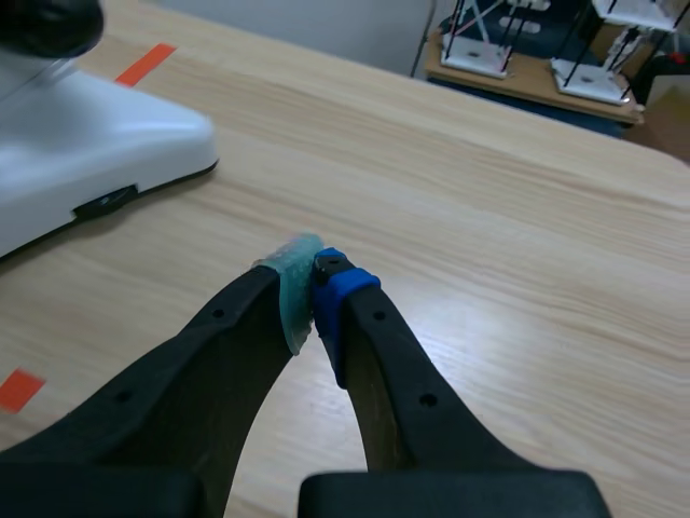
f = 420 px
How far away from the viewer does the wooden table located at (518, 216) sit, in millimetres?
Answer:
Roughly 340 mm.
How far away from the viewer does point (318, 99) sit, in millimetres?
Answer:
Roughly 400 mm.
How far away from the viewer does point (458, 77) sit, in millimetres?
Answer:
Roughly 953 mm.
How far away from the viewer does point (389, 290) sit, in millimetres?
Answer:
Roughly 288 mm.
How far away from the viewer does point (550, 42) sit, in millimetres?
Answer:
Roughly 1045 mm.
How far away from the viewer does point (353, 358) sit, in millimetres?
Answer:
Roughly 97 mm.
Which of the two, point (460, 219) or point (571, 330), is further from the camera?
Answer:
Point (460, 219).
